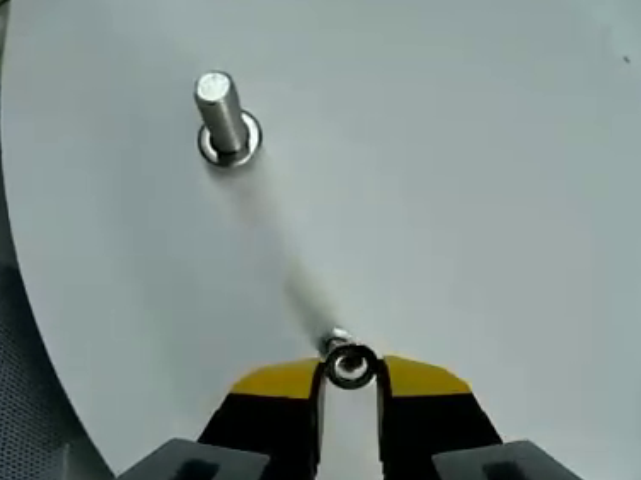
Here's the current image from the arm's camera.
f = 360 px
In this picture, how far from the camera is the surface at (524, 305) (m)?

0.197 meters

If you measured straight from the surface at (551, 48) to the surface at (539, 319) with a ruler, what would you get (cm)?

23.8 centimeters

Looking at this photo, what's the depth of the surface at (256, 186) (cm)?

20.0 centimeters

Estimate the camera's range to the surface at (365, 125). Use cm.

21.2 centimeters

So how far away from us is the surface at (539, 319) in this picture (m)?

0.196 meters

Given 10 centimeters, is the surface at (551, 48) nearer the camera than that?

no

